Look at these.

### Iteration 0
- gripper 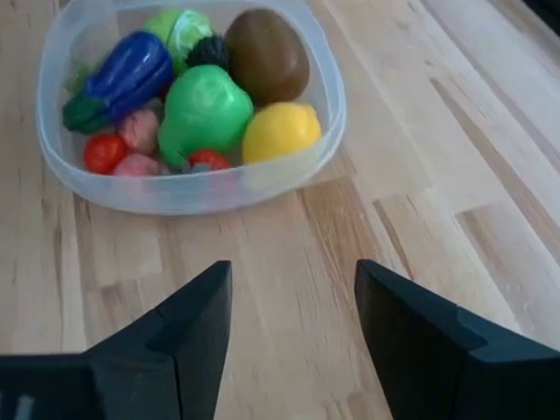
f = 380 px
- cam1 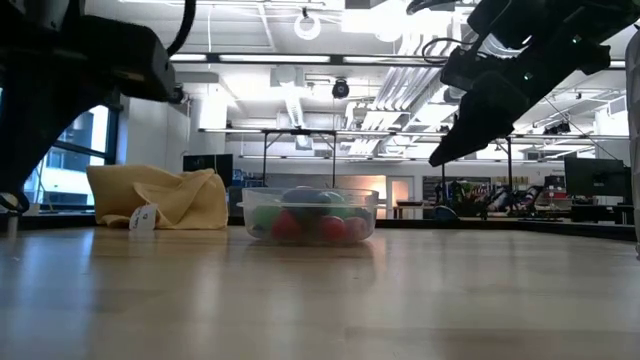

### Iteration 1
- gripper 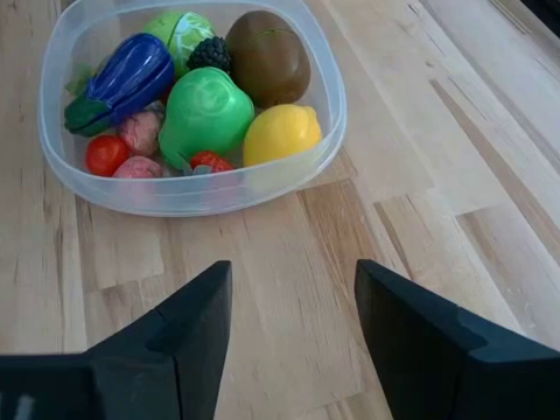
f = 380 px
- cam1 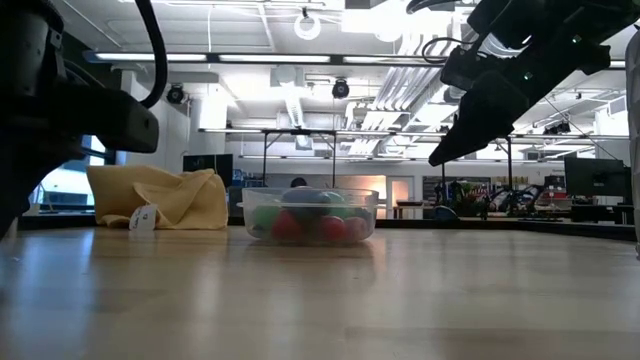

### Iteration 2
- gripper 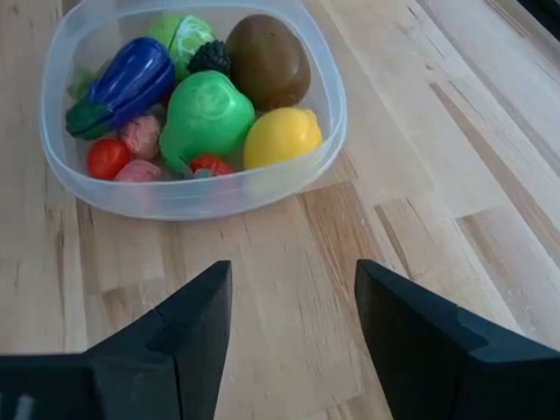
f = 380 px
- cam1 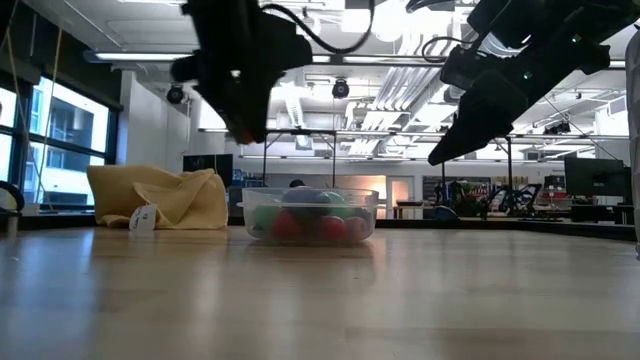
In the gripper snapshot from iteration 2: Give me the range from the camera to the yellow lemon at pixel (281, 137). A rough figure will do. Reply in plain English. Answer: It's roughly 21 cm from the lens.
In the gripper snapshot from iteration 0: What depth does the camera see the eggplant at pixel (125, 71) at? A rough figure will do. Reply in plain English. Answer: Roughly 20 cm.
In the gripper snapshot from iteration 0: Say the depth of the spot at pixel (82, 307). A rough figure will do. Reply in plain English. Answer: About 19 cm.
